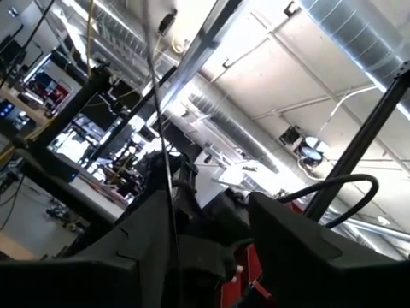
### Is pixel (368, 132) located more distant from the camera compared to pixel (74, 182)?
no

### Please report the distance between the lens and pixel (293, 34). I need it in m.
about 2.65 m

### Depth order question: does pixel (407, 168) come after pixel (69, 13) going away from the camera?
no

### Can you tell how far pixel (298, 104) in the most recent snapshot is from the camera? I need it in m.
about 3.45 m

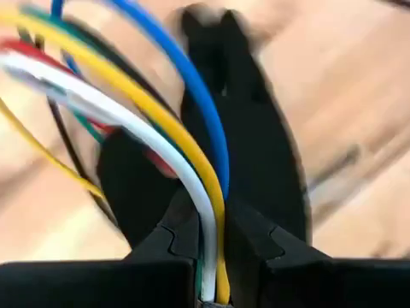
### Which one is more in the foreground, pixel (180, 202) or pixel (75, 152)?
pixel (180, 202)

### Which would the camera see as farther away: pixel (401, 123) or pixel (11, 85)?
pixel (401, 123)

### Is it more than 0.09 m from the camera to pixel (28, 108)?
yes

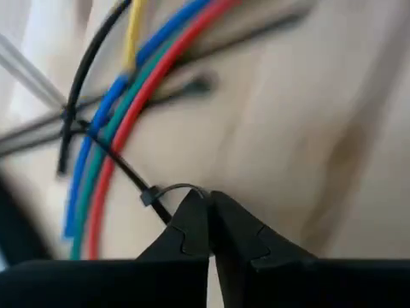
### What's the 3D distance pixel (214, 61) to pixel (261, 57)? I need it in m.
about 0.02 m

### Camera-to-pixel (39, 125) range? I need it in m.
about 0.14 m

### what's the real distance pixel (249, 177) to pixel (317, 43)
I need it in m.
about 0.05 m

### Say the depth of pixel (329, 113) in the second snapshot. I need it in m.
about 0.21 m

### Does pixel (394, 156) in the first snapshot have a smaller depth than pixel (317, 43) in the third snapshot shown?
no

